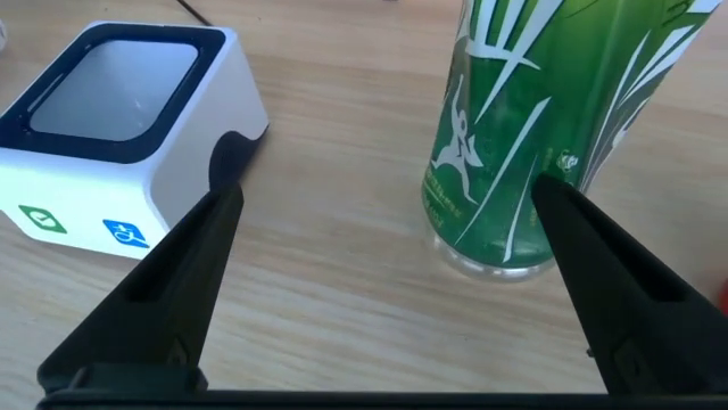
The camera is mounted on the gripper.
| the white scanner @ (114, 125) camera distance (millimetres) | 204 |
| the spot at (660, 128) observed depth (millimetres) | 231 |
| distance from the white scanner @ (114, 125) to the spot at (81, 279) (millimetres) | 84 |
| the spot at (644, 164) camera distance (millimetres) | 214 |
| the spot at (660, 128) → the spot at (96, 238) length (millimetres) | 326 |
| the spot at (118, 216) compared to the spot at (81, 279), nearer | spot at (118, 216) |
